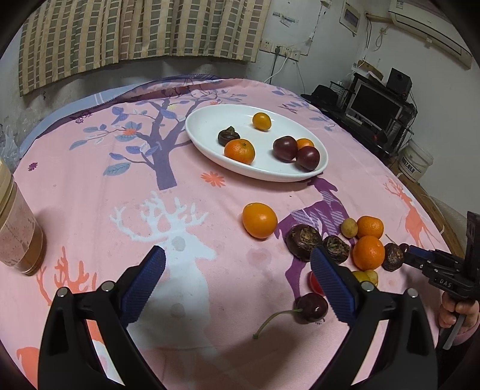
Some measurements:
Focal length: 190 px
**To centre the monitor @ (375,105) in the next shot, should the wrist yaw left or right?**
Right

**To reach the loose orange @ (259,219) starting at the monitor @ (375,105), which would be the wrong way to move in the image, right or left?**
Right

